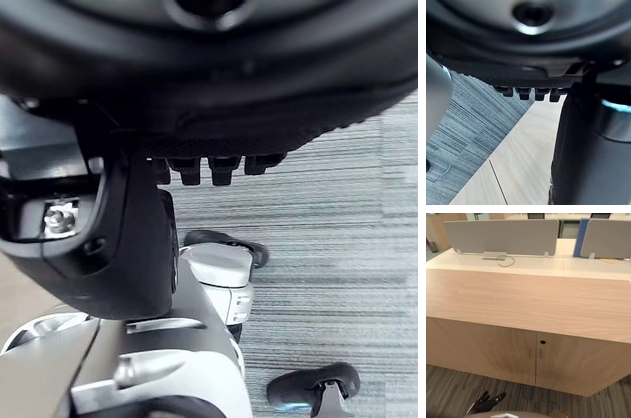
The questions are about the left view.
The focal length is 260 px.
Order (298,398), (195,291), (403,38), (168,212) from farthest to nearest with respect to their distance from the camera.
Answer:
1. (298,398)
2. (195,291)
3. (168,212)
4. (403,38)

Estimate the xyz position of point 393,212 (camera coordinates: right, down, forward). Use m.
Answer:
(0.392, 0.009, 0.572)

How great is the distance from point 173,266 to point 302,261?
1.782 ft

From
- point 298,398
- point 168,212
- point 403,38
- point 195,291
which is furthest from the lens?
point 298,398

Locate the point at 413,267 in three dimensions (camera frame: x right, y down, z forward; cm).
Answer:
(42.8, 12.4, 56.2)

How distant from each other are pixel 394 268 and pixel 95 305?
2.159ft

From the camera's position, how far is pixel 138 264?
0.225ft

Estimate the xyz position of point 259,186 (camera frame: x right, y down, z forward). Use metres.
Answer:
(0.118, -0.051, 0.611)

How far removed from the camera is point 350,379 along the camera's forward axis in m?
0.540

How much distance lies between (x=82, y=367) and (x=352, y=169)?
0.629m

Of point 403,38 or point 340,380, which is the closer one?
point 403,38

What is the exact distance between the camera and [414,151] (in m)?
0.573

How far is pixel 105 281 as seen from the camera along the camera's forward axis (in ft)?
0.202

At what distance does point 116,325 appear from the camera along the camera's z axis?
0.118 meters

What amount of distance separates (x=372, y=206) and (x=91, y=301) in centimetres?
63.8

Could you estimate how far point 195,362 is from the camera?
0.092m

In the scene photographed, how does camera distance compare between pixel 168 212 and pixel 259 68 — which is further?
pixel 168 212

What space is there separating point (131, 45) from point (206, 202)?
1.921 ft

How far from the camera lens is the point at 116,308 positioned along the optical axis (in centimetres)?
8.0

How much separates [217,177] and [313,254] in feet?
1.700

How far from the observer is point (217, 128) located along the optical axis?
0.061 meters

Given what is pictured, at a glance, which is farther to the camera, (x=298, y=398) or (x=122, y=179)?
(x=298, y=398)

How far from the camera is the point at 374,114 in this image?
61 millimetres
